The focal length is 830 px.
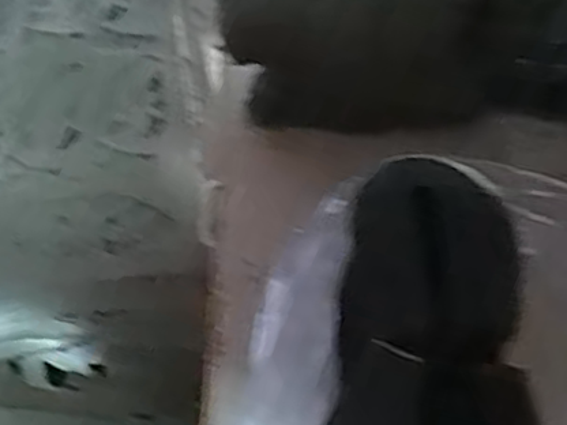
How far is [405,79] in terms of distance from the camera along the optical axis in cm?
58.5

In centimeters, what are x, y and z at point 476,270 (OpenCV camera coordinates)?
(9.4, 2.8, 41.7)

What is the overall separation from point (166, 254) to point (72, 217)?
145 mm

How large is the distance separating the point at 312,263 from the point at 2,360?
0.748 meters

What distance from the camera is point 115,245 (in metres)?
1.156

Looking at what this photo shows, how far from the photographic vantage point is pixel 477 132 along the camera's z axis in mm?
627

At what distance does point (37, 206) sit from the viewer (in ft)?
3.847

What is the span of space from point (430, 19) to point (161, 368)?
0.715 metres

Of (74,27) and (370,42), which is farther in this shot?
(74,27)

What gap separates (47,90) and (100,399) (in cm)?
49.6

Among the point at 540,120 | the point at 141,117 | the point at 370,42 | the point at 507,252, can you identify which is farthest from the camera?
the point at 141,117

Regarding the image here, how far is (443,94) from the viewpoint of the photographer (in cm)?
59.6

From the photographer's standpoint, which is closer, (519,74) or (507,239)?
(507,239)

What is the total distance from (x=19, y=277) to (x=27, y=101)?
0.314 metres

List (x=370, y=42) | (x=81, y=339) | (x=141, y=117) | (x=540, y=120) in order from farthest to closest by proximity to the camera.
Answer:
(x=141, y=117)
(x=81, y=339)
(x=540, y=120)
(x=370, y=42)

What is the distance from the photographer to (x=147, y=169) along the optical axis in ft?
4.051

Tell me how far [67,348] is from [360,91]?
68.1 centimetres

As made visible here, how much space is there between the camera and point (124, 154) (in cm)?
123.3

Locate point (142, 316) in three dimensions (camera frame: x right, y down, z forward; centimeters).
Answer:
(-19.2, 14.2, 112.5)

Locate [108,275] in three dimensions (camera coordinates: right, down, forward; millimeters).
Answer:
(-241, 87, 1133)

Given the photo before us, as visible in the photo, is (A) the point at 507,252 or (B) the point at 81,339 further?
(B) the point at 81,339

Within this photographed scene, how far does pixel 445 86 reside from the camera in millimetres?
588

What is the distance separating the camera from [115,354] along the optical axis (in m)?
1.115
